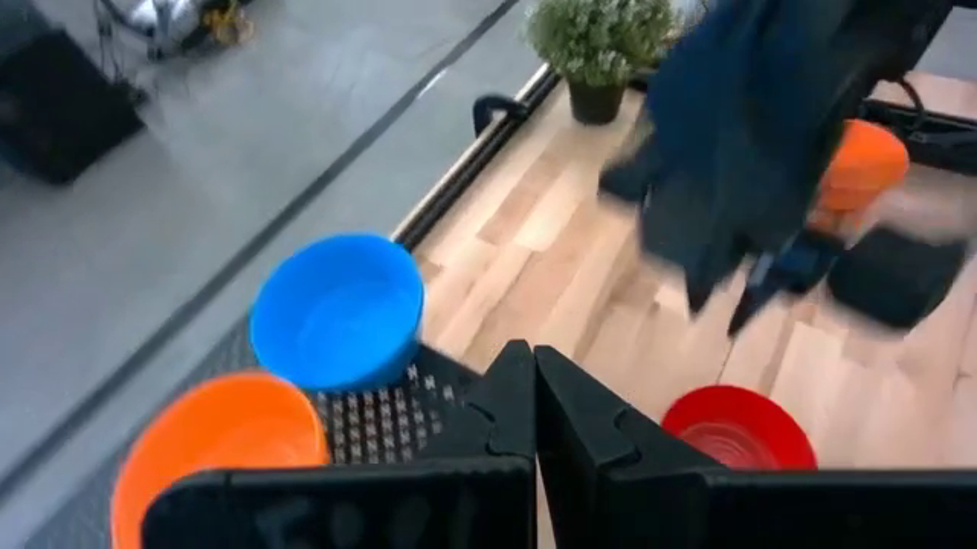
If the image were mirrored left to right before planning, on which side, right or left, would the blue mini bowl seen at 341,296 appear?
A: right B: left

A

To slip past the blue mini bowl seen at 341,296 without contact, should the gripper travel along the left or right part of the frame?
A: right B: left

A

